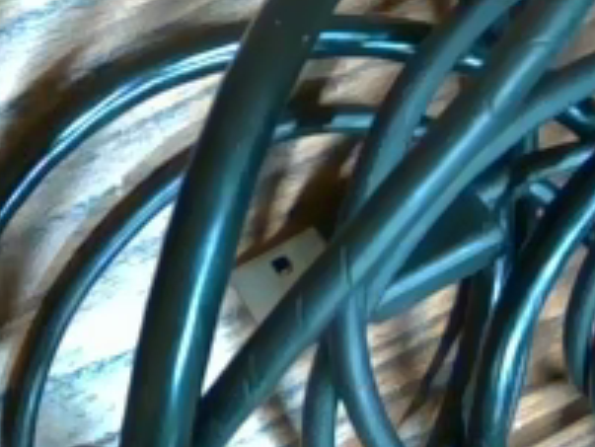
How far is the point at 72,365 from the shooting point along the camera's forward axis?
0.375 feet

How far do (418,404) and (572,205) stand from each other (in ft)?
0.127

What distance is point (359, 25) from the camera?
0.370 feet

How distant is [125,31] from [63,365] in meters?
0.041

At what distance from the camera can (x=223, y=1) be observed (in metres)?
0.109

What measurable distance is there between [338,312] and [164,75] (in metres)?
0.033

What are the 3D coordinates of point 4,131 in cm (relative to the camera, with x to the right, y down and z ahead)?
(-3.2, -1.0, 10.1)

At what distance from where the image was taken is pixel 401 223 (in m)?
0.094

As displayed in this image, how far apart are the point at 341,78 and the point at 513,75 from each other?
0.098ft

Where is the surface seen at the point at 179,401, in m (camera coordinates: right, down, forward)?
(-0.010, 0.014, 0.076)

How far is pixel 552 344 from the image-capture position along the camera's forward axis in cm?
14.9

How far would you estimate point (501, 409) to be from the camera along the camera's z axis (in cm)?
12.9

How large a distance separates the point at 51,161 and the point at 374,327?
51 millimetres

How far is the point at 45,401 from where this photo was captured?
0.114 m

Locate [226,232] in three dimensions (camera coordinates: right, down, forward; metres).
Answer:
(-0.006, 0.001, 0.077)

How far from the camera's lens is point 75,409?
0.382ft

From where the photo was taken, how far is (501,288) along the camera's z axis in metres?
0.125
